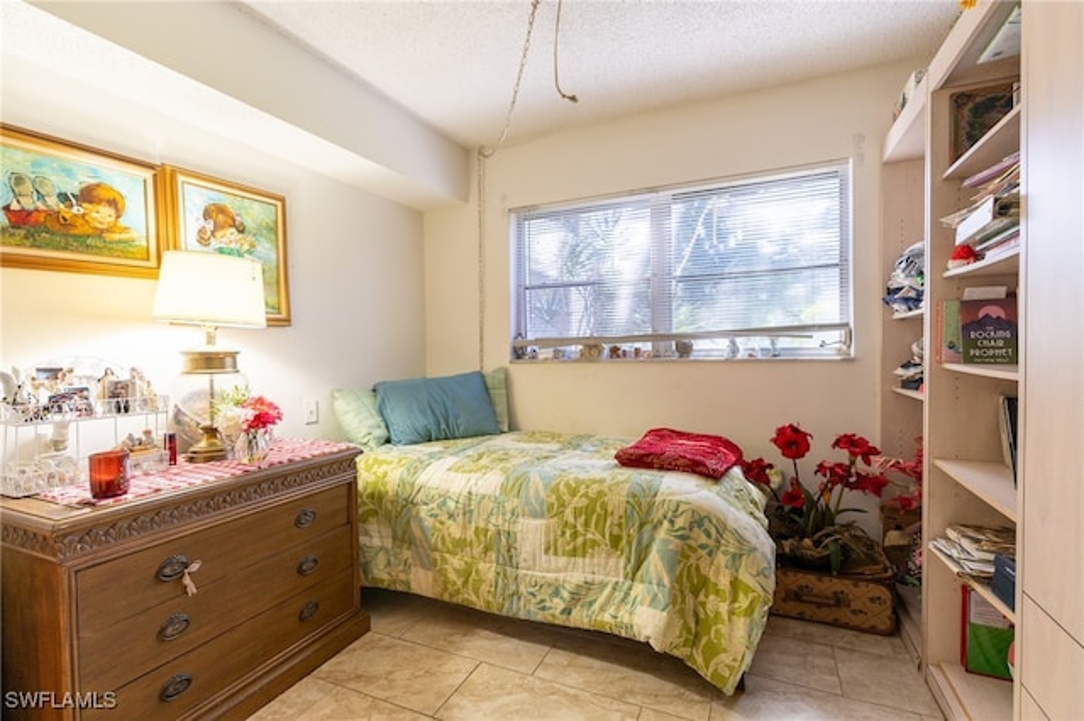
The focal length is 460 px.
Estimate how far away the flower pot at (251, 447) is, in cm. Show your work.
Edge pixels: (252, 429), (252, 466)
Actual span ≈ 13.1 cm
Span in the image = 466 - 429 = 37 px
Depth = focal length × actual span / span in the image = 460 × 13.1 / 37 = 162.9 cm
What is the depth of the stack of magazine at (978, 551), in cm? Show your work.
Edge pixels: (931, 544), (1015, 550)
Actual span ≈ 24.2 cm
Span in the image = √((1015 - 931)² + (550 - 544)²) = 84 px
Depth = focal length × actual span / span in the image = 460 × 24.2 / 84 = 132.5 cm
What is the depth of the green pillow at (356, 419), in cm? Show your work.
Edge pixels: (348, 389), (370, 449)
Actual span ≈ 33.2 cm
Span in the image = √((370 - 348)² + (449 - 389)²) = 64 px
Depth = focal length × actual span / span in the image = 460 × 33.2 / 64 = 238.6 cm
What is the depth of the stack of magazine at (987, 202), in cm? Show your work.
Edge pixels: (1018, 152), (950, 264)
Actual span ≈ 35.3 cm
Span in the image = √((1018 - 950)² + (264 - 152)²) = 131 px
Depth = focal length × actual span / span in the image = 460 × 35.3 / 131 = 124.0 cm
